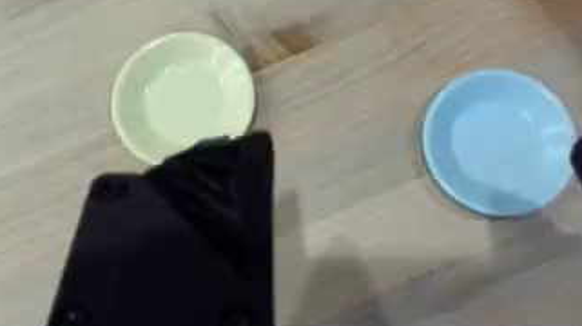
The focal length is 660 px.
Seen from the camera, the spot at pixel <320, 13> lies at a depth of 37.9cm.
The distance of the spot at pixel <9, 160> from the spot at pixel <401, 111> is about 22.1cm.
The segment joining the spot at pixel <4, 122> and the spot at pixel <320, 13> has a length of 19.2cm.
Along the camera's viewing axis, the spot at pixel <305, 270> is 35.1cm out.
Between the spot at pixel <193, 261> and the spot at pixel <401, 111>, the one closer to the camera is the spot at pixel <193, 261>.
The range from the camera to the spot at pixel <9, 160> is 36.9cm.
